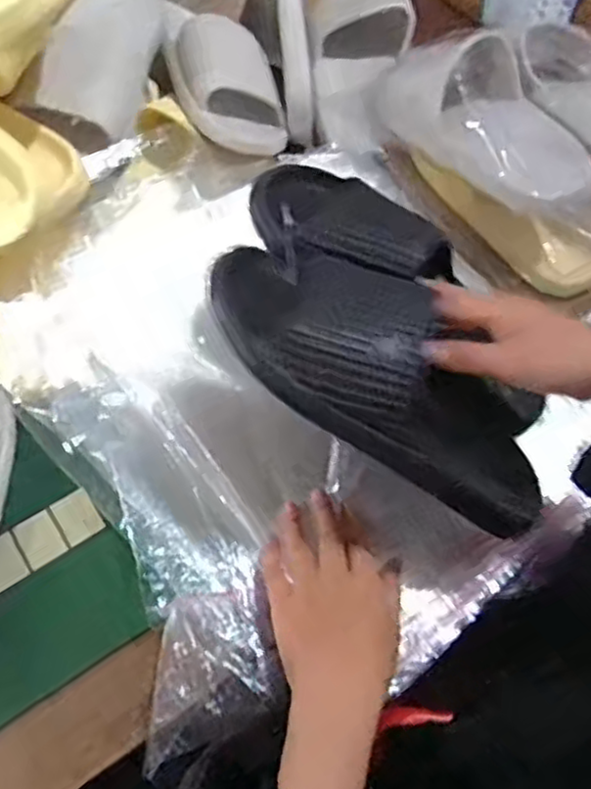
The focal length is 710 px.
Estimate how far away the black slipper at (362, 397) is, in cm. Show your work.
Edges: (207, 288), (542, 498)
Physical size parallel to the image plane ≈ 24.8 cm
Size in the image = √((542 - 207)² + (498 - 288)²) = 395 px
Distance from the camera = focal length × physical size / size in the image = 710 × 24.8 / 395 = 44.6 cm
